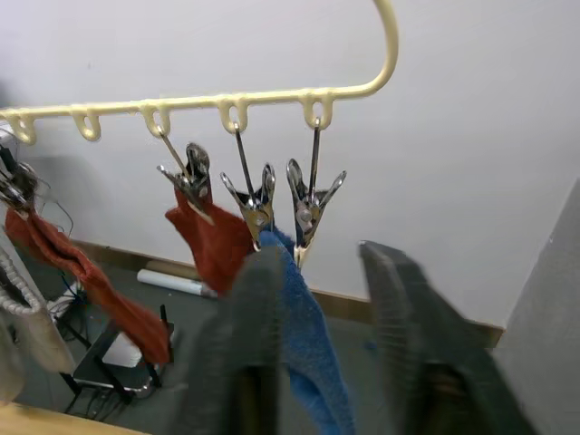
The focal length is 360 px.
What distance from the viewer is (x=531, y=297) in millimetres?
841

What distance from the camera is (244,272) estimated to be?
3.39 inches

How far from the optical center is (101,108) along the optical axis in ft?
0.771

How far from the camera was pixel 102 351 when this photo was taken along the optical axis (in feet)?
3.208

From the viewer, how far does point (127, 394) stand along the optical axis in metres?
0.897

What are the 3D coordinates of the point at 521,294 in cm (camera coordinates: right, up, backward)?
(59.7, -20.2, -89.2)

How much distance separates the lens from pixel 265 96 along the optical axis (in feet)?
0.698

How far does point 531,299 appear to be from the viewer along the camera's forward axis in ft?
2.757

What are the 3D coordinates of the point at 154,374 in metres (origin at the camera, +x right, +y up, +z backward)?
(-0.355, -0.421, -0.923)

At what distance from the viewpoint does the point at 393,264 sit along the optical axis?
8.4cm

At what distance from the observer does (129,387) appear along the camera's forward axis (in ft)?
2.959
